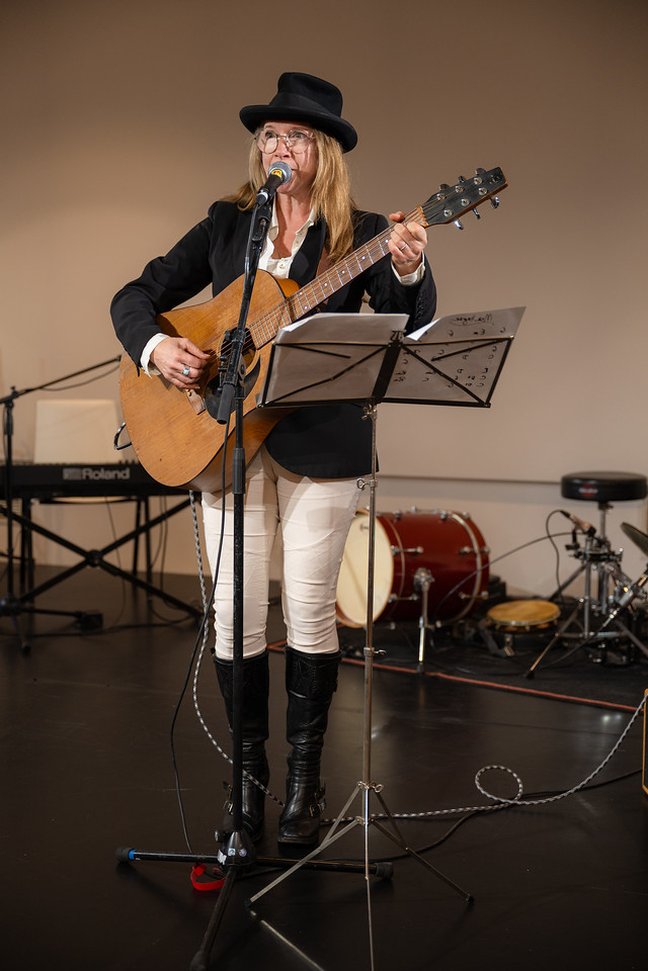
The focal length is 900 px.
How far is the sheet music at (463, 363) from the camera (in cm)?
172.6
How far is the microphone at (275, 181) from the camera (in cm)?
173.4
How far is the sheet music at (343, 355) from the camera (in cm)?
164.6
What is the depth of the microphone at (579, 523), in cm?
410.5
